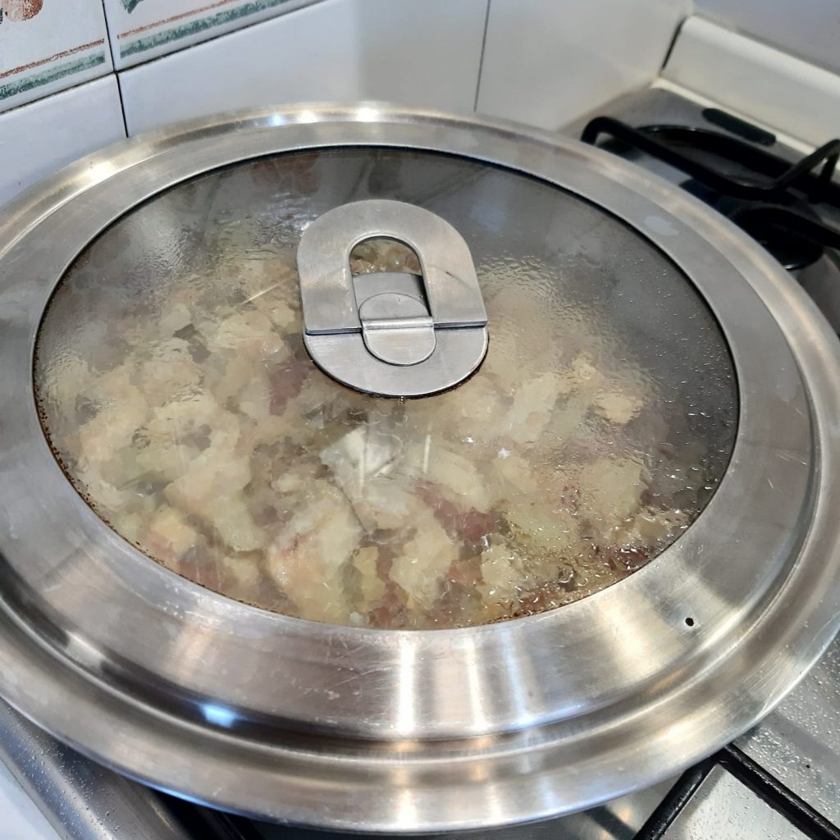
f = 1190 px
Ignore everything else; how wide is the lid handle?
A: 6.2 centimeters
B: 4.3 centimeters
A
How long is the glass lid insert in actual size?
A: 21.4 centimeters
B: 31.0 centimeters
A
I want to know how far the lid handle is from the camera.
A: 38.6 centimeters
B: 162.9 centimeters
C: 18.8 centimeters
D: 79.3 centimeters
A
